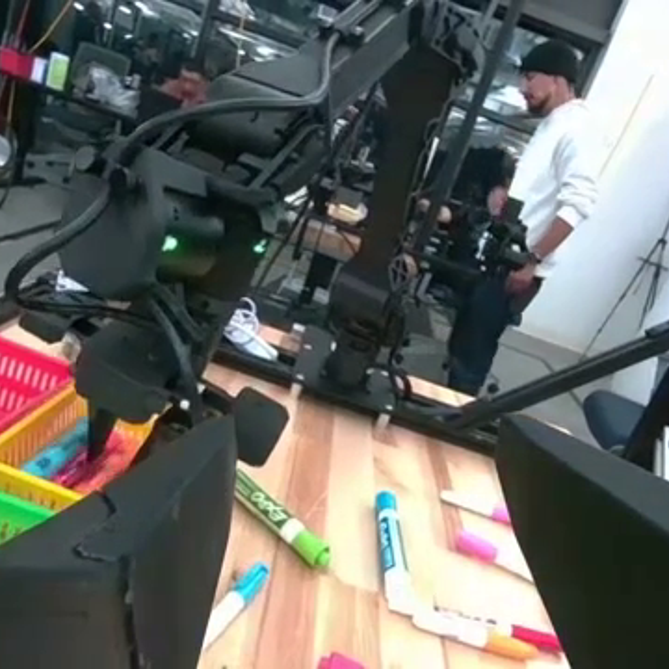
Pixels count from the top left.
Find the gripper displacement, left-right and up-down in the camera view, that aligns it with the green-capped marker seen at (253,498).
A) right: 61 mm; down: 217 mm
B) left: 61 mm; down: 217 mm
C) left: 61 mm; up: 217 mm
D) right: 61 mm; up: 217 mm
B
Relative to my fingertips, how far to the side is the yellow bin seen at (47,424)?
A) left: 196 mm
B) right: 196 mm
A
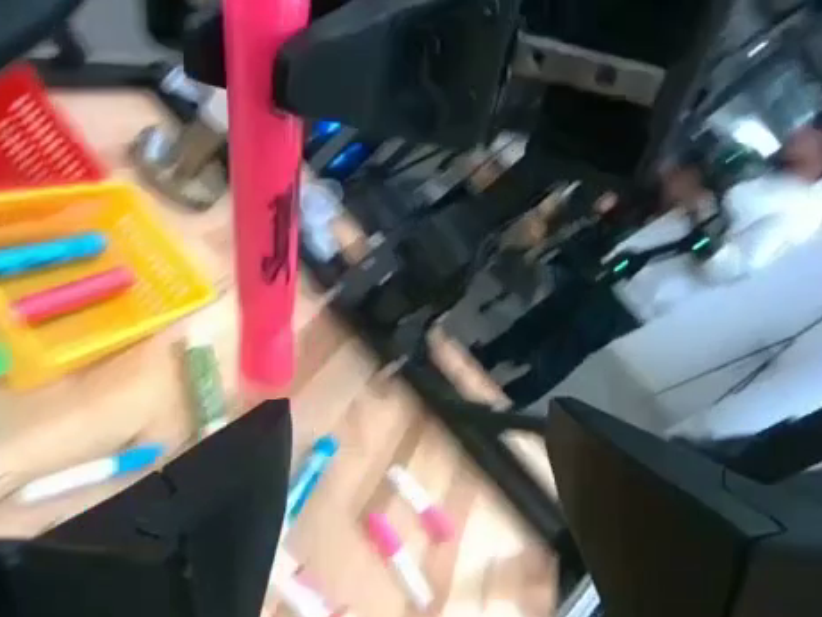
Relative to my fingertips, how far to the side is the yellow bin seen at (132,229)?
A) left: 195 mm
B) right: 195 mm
A
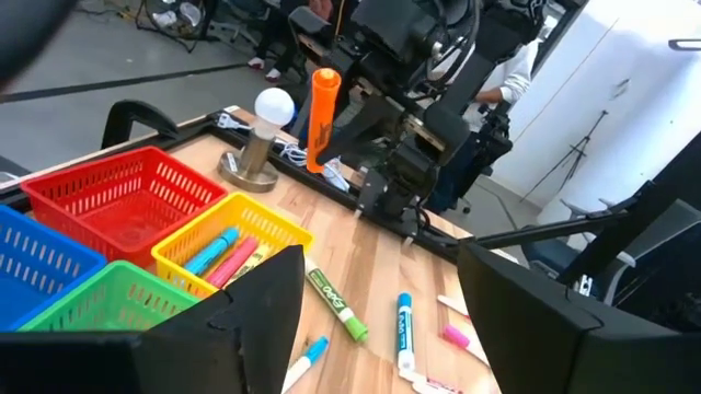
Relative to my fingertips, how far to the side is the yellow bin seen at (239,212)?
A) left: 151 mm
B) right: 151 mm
A
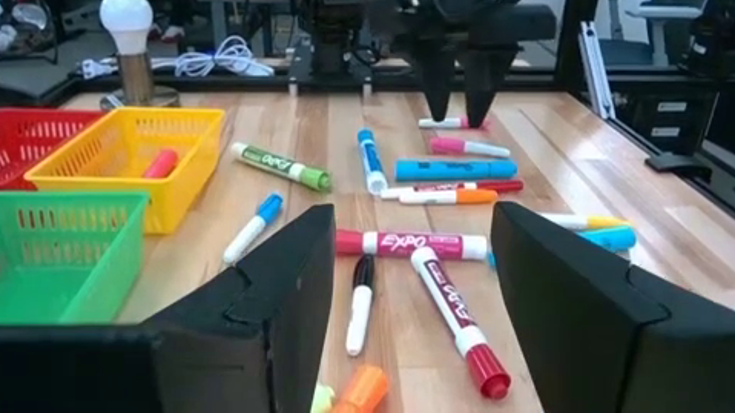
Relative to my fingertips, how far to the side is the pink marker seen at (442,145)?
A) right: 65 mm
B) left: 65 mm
A
